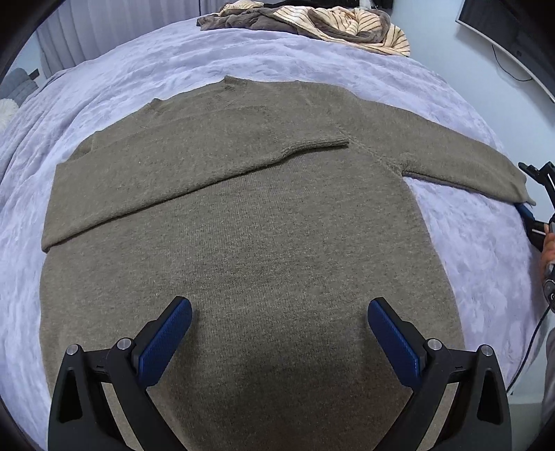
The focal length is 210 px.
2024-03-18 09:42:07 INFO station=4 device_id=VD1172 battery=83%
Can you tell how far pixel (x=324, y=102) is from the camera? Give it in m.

Estimated at 0.239m.

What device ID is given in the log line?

VD1172

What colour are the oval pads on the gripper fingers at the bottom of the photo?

The oval pads are blue.

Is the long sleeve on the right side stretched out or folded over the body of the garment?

Stretched out to the side.

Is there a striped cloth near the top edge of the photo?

Yes, there is.

